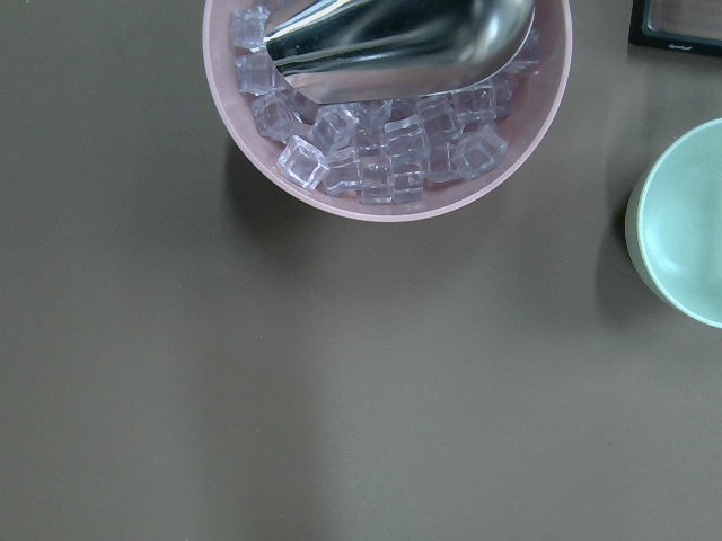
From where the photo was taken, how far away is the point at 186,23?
0.375 meters

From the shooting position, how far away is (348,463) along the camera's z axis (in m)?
0.379

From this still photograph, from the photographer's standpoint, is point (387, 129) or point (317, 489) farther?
point (317, 489)

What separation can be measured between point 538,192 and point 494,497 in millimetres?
225

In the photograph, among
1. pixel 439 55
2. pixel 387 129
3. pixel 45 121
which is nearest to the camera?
pixel 439 55

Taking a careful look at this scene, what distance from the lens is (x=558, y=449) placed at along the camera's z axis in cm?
38.1

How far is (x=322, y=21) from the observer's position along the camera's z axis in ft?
0.956

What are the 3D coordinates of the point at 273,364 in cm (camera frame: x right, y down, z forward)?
(-6.4, 6.9, 37.8)

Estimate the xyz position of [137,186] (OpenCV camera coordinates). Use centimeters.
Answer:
(-16.2, -5.9, 37.5)

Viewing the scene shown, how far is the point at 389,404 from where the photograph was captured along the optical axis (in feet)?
1.243

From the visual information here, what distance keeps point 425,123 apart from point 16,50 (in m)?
0.301

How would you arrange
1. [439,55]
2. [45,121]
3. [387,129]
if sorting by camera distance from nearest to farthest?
1. [439,55]
2. [387,129]
3. [45,121]

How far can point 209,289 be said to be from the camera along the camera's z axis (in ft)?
1.236

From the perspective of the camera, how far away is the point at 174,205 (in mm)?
376

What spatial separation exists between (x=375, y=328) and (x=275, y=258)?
88mm

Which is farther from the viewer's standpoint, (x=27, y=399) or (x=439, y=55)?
(x=27, y=399)

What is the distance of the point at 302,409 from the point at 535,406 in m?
0.169

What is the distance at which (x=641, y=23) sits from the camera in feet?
1.213

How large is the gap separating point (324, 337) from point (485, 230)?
0.141 m

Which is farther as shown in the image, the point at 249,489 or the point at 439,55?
the point at 249,489

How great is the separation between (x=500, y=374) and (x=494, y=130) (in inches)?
6.87

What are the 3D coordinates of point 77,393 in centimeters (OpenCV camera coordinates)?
(-20.6, 9.0, 37.6)

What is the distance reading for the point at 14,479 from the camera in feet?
1.233
